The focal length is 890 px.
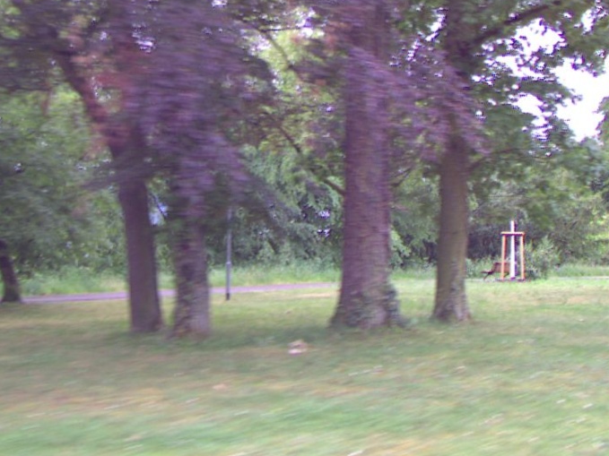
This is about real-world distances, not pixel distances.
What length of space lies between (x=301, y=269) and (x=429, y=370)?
2518 centimetres

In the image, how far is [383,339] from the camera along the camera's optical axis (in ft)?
36.2

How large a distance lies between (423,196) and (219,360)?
19.3ft

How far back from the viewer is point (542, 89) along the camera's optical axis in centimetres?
1368

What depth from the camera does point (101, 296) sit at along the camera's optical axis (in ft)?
76.9

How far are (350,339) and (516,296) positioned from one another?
1202 centimetres

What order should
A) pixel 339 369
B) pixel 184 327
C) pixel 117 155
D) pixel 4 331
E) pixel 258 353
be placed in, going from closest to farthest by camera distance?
pixel 339 369, pixel 258 353, pixel 184 327, pixel 117 155, pixel 4 331

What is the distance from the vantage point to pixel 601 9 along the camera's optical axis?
13.9 metres

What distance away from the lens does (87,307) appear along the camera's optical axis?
19.6m

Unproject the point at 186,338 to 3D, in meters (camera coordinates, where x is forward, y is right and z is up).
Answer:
(11.51, -1.56, -1.38)

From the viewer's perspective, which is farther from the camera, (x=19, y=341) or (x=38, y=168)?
(x=38, y=168)

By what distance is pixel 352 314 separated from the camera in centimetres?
1187

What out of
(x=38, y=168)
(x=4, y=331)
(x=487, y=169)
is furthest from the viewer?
(x=38, y=168)

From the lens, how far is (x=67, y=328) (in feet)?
49.9

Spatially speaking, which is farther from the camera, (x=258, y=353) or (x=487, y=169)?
(x=487, y=169)

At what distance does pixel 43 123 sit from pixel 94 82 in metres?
11.6

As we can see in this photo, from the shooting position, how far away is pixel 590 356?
9307 mm

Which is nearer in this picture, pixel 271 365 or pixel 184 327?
pixel 271 365

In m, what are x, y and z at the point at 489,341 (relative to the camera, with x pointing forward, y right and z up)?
(10.77, 2.09, -1.27)

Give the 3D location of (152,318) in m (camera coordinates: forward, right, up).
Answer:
(13.90, -2.40, -1.38)

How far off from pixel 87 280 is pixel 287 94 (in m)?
13.5

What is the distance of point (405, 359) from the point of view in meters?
9.28

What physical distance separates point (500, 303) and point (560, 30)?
7.87 meters
